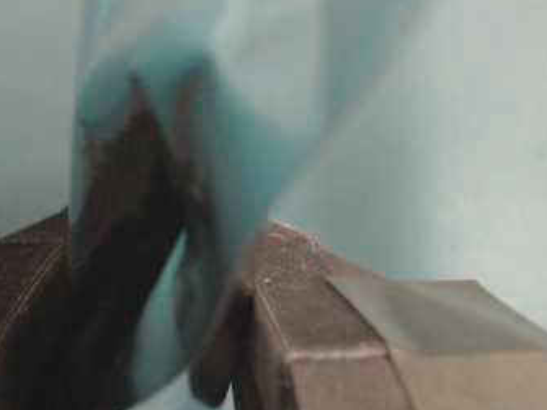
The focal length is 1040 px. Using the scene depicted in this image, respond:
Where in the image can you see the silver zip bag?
(203, 48)

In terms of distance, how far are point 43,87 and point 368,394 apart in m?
0.127

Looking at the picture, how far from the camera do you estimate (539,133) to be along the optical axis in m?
0.203

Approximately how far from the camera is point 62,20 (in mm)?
200

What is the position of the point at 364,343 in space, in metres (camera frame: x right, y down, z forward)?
(0.008, 0.011, 0.087)

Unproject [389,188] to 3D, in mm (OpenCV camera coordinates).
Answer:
(21, -3, 192)

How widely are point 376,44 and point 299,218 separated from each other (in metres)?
0.043

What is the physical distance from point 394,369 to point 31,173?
0.370ft

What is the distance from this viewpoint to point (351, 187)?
191 millimetres

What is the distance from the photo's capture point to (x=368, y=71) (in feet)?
0.673

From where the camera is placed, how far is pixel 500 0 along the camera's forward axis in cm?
22.0

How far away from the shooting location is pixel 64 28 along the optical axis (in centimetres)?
19.9

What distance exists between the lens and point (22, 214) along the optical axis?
6.97 inches

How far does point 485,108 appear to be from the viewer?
205mm

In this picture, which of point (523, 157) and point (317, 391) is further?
point (523, 157)

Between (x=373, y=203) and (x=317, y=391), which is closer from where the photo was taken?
(x=317, y=391)

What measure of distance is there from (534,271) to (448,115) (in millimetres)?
35
